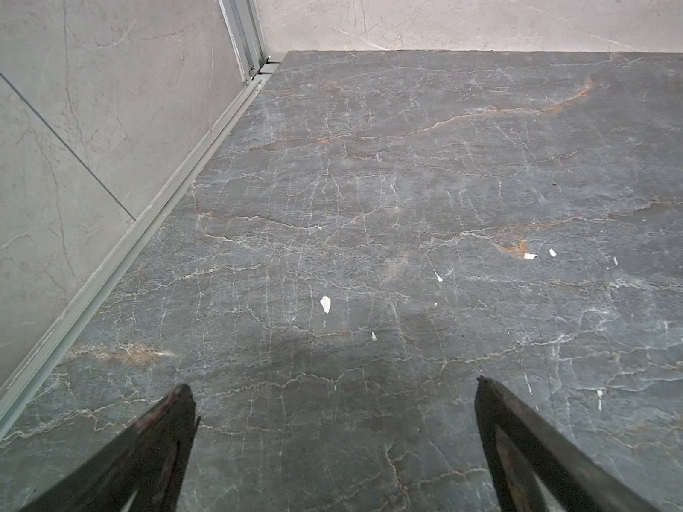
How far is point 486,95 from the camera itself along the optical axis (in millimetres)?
275

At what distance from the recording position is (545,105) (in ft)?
0.850

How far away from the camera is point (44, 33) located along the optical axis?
0.659ft

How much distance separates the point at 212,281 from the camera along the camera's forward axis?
0.190 meters

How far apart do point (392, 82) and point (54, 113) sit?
302 millimetres

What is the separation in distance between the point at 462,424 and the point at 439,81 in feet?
0.978

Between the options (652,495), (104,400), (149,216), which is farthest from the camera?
(149,216)

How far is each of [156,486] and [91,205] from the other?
10.51 inches

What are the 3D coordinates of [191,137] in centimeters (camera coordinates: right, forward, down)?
(-18.7, 34.8, -13.9)

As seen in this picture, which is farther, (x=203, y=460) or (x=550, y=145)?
(x=550, y=145)

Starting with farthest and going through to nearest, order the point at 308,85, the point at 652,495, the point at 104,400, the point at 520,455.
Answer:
1. the point at 308,85
2. the point at 104,400
3. the point at 652,495
4. the point at 520,455

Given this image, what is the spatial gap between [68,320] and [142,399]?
0.489 feet

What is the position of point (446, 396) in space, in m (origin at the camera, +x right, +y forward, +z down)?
(0.051, 0.143, 0.063)

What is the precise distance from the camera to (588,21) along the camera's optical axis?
1.000ft

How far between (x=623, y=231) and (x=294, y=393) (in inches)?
8.62

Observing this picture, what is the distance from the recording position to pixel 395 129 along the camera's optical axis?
260 mm

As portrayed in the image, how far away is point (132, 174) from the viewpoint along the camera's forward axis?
28.4 centimetres

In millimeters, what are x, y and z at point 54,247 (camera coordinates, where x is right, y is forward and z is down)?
(-234, 230, -7)

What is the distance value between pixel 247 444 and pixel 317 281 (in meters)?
0.086

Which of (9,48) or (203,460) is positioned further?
(9,48)

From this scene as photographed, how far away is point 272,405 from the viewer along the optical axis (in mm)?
147

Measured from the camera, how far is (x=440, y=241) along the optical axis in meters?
0.191
